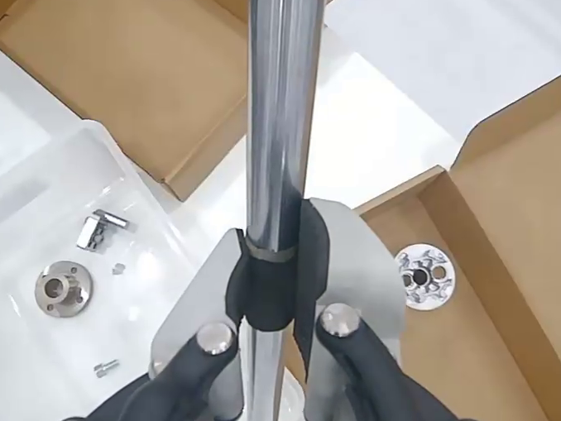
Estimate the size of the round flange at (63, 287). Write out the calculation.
Actual size ≈ 5.5 cm
Edge pixels: (63, 260), (63, 317)
Apparent size = 317 - 260 = 57 px
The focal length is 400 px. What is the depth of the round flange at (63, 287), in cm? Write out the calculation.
Depth = focal length · actual size / apparent size = 400 · 5.5 / 57 = 38.6 cm
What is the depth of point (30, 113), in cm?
43.4
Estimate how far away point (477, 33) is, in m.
1.12
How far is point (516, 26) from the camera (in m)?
1.13
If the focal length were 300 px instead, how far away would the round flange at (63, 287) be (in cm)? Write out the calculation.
Depth = focal length · actual size / apparent size = 300 · 5.5 / 57 = 28.9 cm
